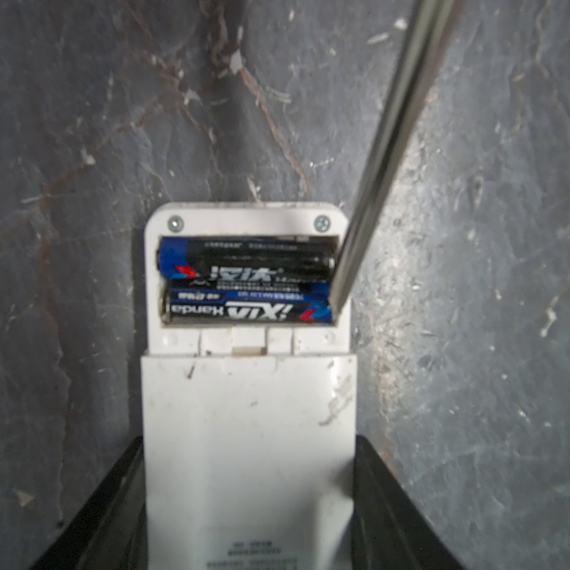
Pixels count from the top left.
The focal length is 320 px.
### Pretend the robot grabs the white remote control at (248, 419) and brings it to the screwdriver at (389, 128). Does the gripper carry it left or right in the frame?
right

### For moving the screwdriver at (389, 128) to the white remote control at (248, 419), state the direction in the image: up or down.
down

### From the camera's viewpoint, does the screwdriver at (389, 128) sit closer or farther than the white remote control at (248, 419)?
closer

